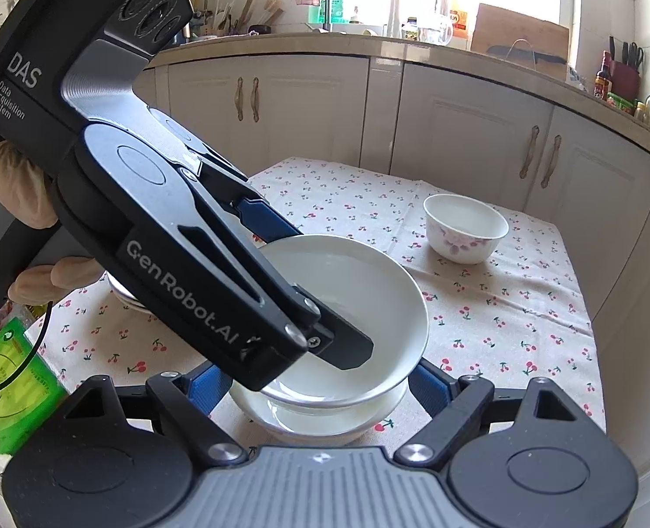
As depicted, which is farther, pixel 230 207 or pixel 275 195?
pixel 275 195

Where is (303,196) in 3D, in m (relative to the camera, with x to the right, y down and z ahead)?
(-0.034, -0.106, 0.506)

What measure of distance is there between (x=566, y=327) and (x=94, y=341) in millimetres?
490

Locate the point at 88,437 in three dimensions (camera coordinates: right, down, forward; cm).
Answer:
(-5.1, 3.6, 4.9)

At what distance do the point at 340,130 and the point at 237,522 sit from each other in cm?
90.8

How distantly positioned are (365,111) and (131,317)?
2.448ft

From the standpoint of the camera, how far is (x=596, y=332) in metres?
0.719

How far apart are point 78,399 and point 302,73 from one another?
0.921 m

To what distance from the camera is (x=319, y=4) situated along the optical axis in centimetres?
95.6

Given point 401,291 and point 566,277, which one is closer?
point 401,291

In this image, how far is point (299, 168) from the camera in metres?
0.613

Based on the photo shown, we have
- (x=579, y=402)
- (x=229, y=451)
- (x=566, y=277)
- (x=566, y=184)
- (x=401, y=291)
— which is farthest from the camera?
(x=566, y=184)

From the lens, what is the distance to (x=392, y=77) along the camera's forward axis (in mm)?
706

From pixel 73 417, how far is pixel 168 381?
0.032m

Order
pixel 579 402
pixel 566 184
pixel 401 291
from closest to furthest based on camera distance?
pixel 401 291, pixel 579 402, pixel 566 184

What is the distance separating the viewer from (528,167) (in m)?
0.672

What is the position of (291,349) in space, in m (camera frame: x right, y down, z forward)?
(-0.008, 0.020, 0.076)

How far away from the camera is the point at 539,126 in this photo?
0.609 m

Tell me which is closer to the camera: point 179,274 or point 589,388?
point 179,274

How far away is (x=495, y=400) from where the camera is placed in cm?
8.1

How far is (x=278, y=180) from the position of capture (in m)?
0.557

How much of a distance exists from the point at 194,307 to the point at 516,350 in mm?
295

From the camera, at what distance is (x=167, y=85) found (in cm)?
97.6
